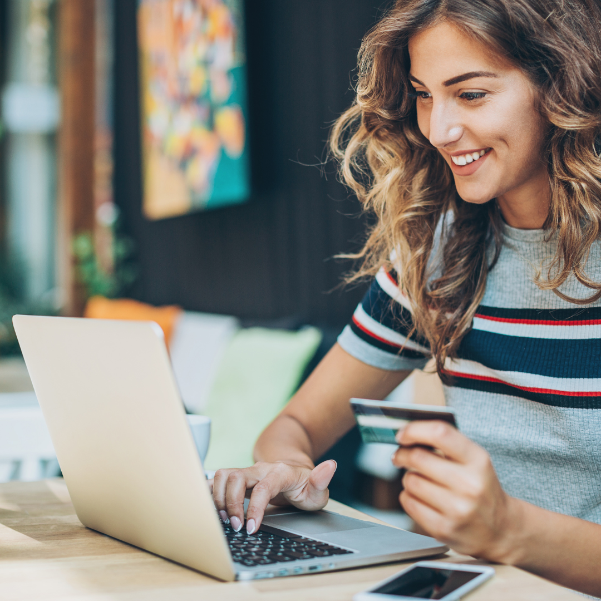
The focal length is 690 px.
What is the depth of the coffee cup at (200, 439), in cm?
89.7
